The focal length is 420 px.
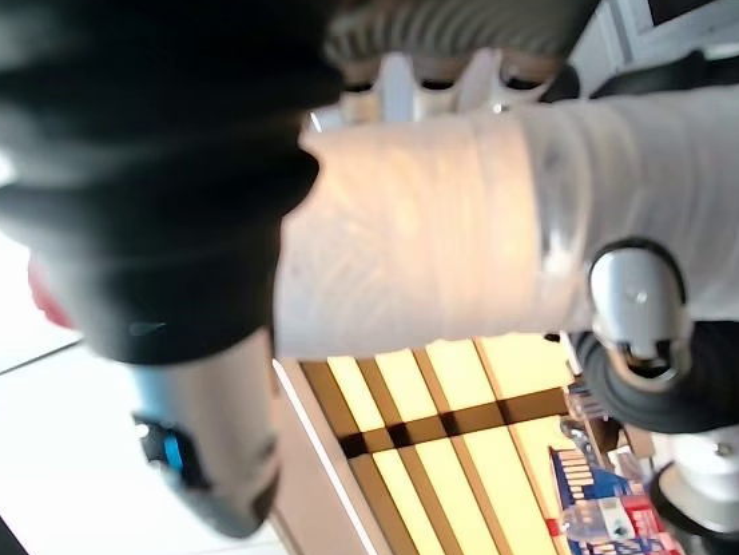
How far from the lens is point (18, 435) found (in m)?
1.051

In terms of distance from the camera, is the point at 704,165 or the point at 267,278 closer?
the point at 267,278

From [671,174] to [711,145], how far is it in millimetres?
15

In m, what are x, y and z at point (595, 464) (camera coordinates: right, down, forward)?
(0.516, 0.427, 0.952)

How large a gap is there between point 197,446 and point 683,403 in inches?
7.99

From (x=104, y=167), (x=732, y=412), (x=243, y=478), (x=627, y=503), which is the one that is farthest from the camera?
(x=627, y=503)

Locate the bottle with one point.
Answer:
[500, 233]

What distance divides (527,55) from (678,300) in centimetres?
8.3

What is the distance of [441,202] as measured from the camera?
129 mm

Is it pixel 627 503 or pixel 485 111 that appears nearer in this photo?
pixel 485 111

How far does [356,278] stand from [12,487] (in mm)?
1495

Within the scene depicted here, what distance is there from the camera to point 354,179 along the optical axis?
0.129 meters

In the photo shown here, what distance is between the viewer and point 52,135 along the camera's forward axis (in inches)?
1.82

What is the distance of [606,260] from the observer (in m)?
0.124

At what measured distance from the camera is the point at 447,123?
0.135 meters

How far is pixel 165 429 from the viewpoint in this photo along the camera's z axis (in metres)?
0.070

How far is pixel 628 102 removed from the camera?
0.133 meters

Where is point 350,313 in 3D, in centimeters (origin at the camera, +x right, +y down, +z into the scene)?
(-0.6, 1.2, 13.5)
